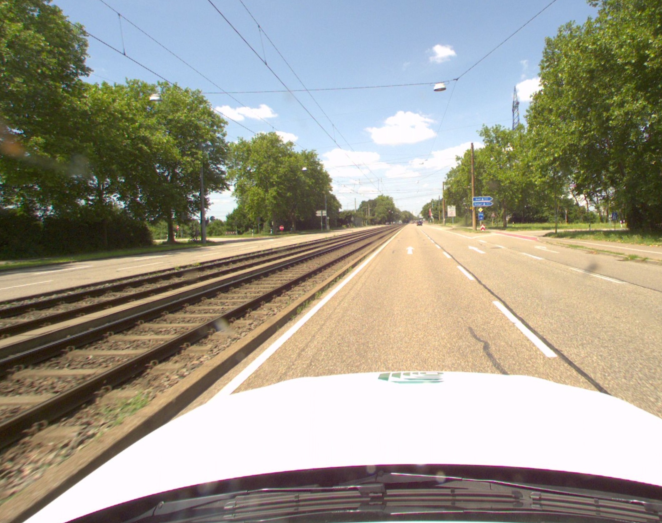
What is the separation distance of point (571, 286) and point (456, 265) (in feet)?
16.0

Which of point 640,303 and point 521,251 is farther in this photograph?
point 521,251

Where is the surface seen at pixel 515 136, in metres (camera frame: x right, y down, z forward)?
(27.11, -17.95, 53.96)

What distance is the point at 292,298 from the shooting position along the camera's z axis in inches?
329

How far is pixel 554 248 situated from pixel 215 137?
144 feet

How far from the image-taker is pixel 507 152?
50333mm

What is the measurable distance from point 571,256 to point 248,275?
40.5ft

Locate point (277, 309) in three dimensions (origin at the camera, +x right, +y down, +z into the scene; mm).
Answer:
(-836, 782, 7278)

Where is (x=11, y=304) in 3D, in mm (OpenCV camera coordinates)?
(-6400, 804, 9848)

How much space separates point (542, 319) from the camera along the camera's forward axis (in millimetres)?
5690

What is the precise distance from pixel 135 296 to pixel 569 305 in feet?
29.2

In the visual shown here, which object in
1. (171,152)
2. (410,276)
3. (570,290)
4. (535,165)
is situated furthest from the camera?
(171,152)

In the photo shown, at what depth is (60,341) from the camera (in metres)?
6.57

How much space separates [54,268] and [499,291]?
2157 cm

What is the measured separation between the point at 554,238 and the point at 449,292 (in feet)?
74.9

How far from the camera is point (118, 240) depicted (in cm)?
4446

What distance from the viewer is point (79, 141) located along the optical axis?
2985cm

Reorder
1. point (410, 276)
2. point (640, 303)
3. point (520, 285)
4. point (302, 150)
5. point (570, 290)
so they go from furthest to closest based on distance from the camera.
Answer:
point (302, 150)
point (410, 276)
point (520, 285)
point (570, 290)
point (640, 303)

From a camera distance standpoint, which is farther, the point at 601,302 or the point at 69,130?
the point at 69,130

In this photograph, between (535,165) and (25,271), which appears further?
(535,165)

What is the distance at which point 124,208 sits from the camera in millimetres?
48166

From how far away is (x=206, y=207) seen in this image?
166 ft

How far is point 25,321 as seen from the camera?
27.8 feet
